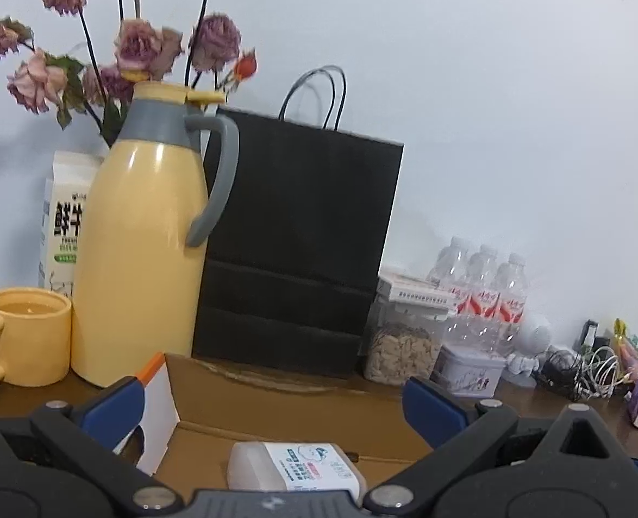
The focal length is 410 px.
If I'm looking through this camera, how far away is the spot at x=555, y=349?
694 mm
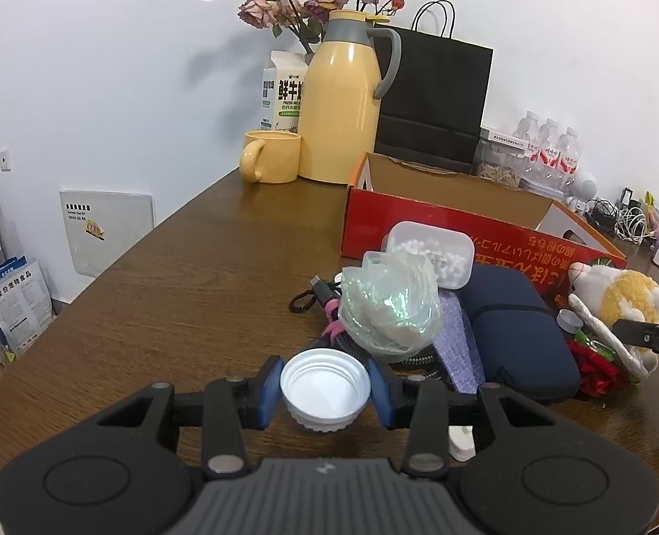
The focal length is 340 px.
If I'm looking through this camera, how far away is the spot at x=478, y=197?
504 mm
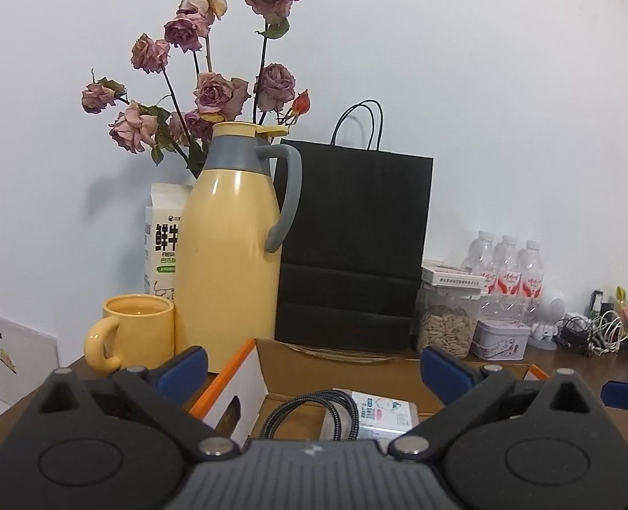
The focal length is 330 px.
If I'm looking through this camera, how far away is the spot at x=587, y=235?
634 mm
